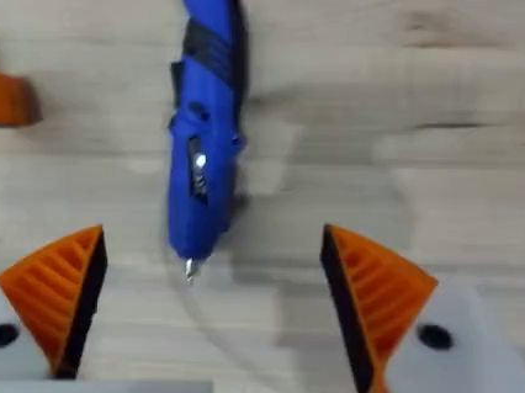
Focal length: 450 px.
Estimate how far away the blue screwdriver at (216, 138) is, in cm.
33.6
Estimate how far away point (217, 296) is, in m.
0.387
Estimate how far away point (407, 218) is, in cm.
36.4
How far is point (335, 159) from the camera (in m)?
0.361
